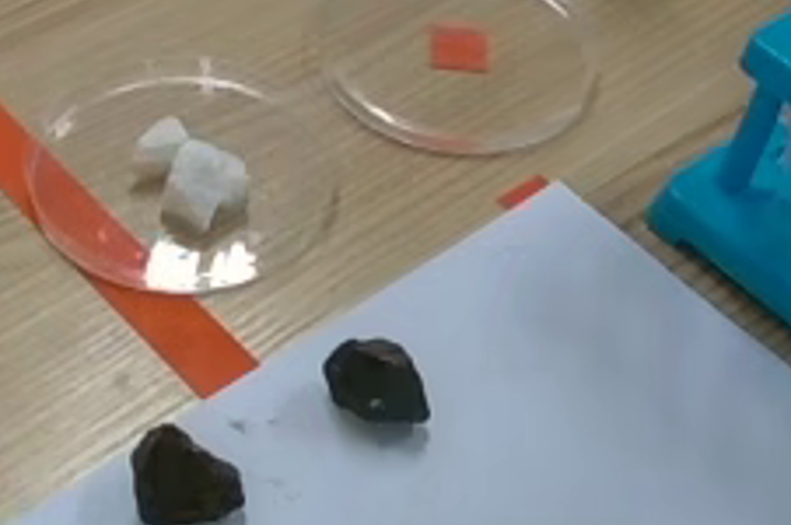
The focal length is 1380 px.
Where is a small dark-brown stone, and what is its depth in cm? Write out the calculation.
Pixel: (187, 488)
Endpoints: (136, 480), (233, 468)
Size in pixels = sqrt((233 - 136)^2 + (480 - 468)^2) = 98 px
Real size: about 2.4 cm
Distance = focal length * real size / size in pixels = 1380 * 2.4 / 98 = 33.8 cm
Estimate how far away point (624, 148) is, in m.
0.44
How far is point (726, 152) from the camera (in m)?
0.40
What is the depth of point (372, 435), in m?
0.36
